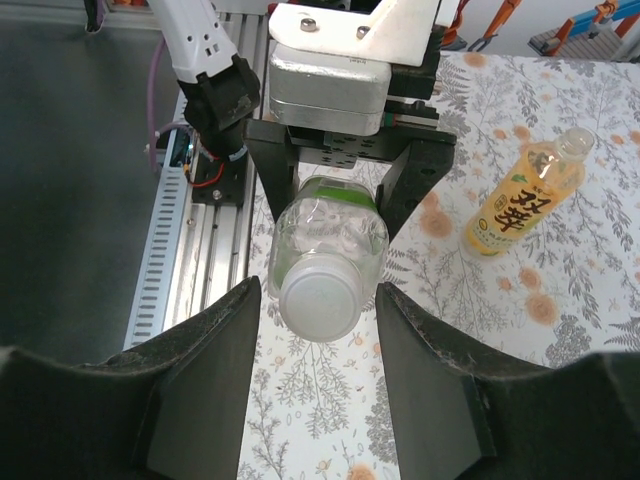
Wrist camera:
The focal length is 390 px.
Between the bottle at (330, 245) and the white cap at (321, 292), the lens is nearest to the white cap.
From the image, the width of the white cap at (321, 292) is estimated at 3.1 cm.
